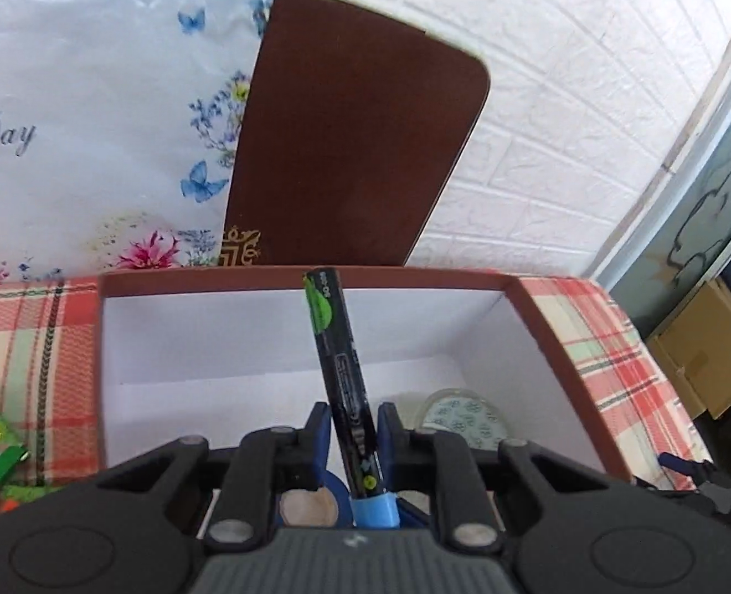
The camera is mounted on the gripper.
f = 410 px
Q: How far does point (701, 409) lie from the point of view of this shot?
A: The depth is 96.0 centimetres.
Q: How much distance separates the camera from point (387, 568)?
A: It's 5.2 centimetres away.
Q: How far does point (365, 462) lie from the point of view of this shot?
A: The camera is 13.4 centimetres from point (365, 462).
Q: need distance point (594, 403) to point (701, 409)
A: Around 120.3 centimetres, point to point.
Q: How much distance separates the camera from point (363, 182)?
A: I'd say 35.5 centimetres.
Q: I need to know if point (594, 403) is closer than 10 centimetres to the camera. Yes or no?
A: no
